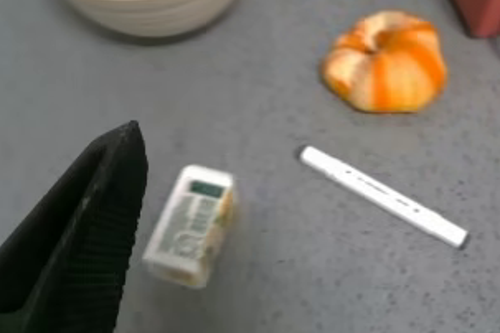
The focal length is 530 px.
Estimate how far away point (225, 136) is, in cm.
46.1
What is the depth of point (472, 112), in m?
0.467
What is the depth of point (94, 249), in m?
0.091
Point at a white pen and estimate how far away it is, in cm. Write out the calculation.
Pixel: (398, 203)
Edge pixels: (300, 151), (464, 240)
Size in the image = √((464 − 300)² + (240 − 151)²) = 187 px
Actual size ≈ 14.5 cm
Distance from the camera = focal length × actual size / size in the image = 530 × 14.5 / 187 = 41.1 cm
